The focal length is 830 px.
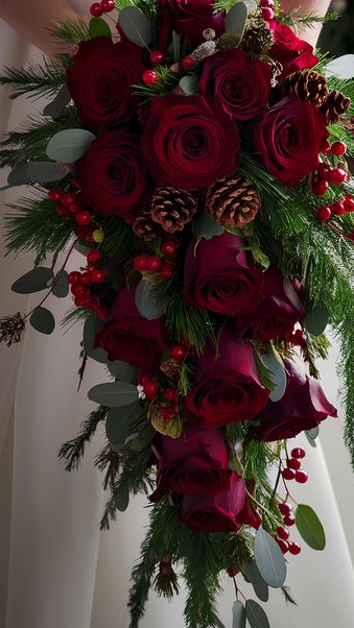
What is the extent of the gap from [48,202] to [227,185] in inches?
7.5

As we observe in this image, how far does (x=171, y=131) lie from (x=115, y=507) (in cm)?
40

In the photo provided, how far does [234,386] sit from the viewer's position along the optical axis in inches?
27.5

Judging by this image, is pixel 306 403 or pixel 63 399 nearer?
pixel 306 403

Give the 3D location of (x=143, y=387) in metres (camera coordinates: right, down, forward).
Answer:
(-0.03, 0.06, 0.74)

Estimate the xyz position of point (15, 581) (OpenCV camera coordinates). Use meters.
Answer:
(-0.18, 0.30, 0.96)

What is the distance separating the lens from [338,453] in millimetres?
1159

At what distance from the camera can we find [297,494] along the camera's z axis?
41.7 inches

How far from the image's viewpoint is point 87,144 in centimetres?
72

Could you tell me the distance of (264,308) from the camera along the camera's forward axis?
71 cm

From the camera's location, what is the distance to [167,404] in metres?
0.74

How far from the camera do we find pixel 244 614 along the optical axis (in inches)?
31.4

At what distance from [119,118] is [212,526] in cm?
37

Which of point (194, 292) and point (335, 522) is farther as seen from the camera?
point (335, 522)

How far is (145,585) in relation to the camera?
33.3 inches

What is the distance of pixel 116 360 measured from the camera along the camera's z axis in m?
0.77

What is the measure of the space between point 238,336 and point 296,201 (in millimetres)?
127

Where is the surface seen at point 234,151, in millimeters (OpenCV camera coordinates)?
(46, -131, 669)

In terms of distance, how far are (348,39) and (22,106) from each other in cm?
189

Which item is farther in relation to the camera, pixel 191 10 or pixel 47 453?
pixel 47 453

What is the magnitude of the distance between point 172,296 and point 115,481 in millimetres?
285
